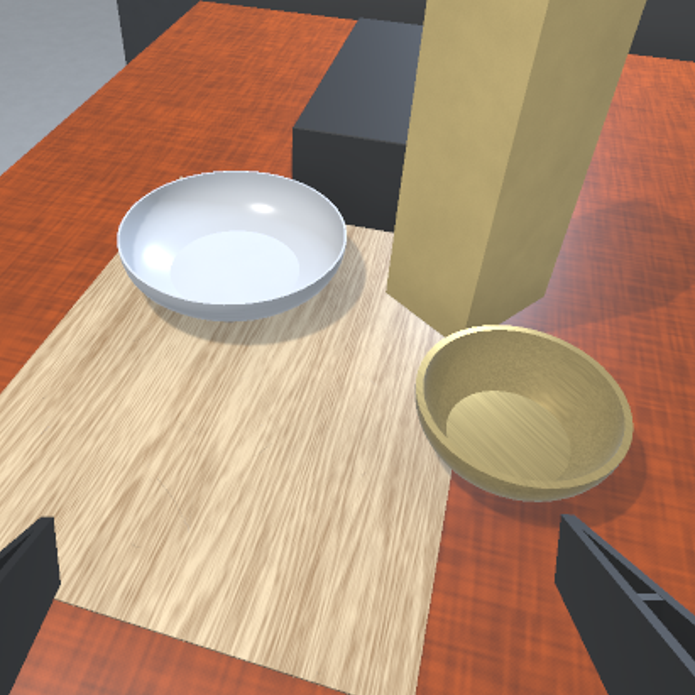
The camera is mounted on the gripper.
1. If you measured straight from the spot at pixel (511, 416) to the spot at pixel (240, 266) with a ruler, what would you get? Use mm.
205
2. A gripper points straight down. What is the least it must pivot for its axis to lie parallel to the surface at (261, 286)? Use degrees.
90
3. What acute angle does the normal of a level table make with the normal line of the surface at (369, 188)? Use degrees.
90
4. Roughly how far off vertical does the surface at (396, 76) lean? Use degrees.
90
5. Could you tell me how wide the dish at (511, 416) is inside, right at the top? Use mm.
102
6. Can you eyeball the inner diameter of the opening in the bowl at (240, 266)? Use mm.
146
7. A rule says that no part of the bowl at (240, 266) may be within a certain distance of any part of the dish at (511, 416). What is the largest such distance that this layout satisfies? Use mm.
82
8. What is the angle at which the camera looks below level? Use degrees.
45
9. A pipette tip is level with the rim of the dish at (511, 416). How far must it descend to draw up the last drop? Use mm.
33
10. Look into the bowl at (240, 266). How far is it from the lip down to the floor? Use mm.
32
